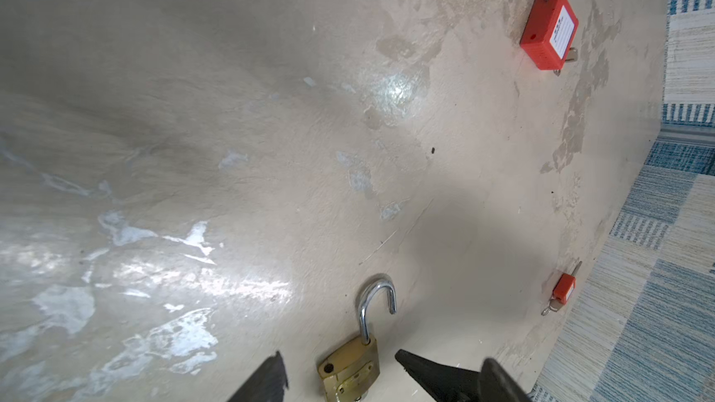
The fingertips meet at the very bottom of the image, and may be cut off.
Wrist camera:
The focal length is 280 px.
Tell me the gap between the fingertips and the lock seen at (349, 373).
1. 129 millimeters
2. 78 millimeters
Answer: 1
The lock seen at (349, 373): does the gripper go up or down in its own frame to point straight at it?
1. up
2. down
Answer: 2
